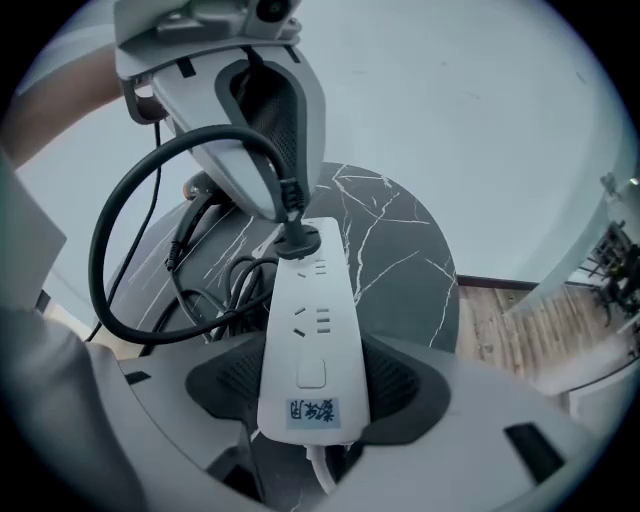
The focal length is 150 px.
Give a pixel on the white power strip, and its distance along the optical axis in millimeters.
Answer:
(310, 321), 92 millimeters

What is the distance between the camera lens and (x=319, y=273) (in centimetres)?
10.9

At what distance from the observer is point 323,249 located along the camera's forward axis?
0.398 ft

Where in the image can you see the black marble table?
[400,250]

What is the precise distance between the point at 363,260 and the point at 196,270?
0.705 feet

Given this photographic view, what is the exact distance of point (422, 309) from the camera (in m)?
0.111

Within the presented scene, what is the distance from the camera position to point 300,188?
3.21 inches

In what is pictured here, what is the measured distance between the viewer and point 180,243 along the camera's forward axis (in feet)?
0.646

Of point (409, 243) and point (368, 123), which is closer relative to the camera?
point (409, 243)

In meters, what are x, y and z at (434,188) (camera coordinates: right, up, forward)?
(0.463, 0.282, 0.489)

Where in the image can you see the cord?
(203, 135)

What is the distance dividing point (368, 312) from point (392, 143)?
1.898 ft

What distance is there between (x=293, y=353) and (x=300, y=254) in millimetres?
71

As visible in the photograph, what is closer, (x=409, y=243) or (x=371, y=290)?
(x=371, y=290)

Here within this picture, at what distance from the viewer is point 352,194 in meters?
0.257

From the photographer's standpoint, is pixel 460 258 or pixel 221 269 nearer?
pixel 221 269

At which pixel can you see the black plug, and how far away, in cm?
(297, 237), 11.6 cm

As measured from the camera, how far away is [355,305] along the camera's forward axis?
12.2 cm

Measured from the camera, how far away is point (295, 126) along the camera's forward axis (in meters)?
0.068

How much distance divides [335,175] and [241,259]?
0.295 meters

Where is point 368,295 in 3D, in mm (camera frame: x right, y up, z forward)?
(43, -33, 127)
